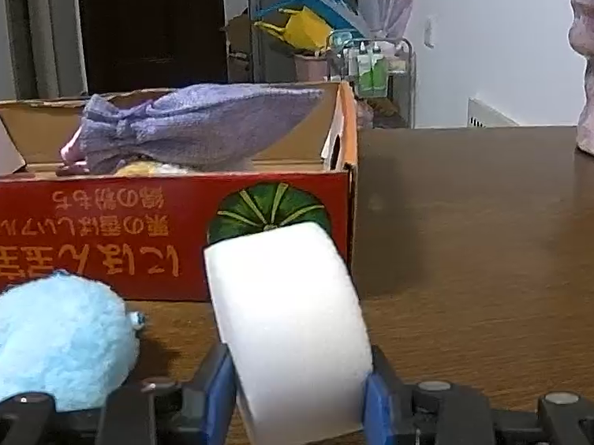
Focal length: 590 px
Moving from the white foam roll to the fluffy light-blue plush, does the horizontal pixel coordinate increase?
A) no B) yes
A) no
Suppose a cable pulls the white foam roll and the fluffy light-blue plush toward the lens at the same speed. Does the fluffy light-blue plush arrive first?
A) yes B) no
B) no
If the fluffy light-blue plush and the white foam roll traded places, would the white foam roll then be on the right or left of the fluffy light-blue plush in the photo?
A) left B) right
A) left
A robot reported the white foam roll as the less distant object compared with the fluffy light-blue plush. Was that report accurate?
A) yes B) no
A) yes
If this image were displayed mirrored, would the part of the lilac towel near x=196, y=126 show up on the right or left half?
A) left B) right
B) right
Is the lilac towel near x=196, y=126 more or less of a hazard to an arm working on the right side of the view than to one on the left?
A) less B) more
A) less
